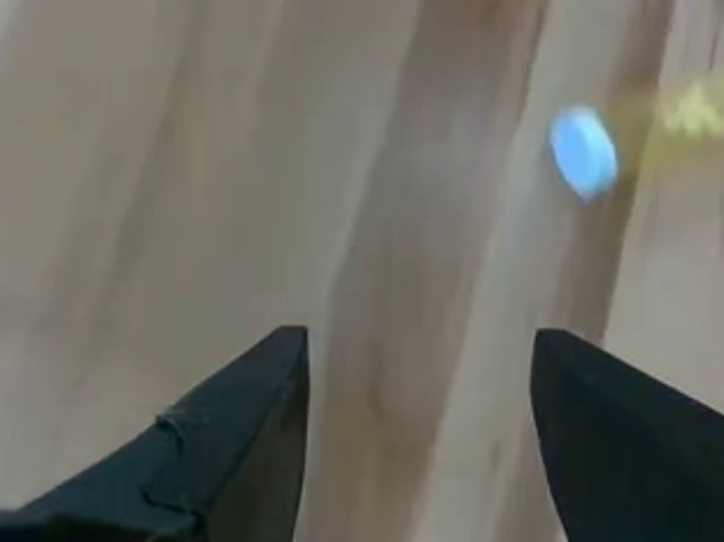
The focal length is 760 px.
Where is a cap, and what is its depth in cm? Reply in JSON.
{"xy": [585, 154], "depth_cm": 23.7}
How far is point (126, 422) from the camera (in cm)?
22.9
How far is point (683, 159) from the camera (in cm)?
25.8
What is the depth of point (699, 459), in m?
0.068
